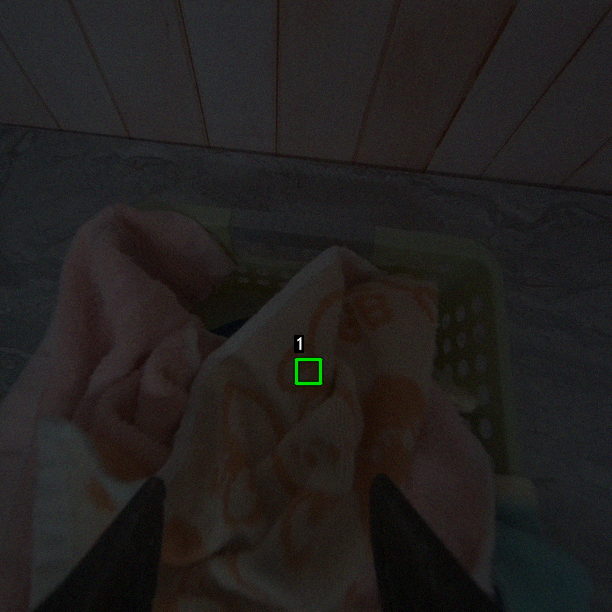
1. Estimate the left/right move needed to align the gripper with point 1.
1.8 centimetres right
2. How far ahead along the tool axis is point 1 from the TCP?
5.1 centimetres
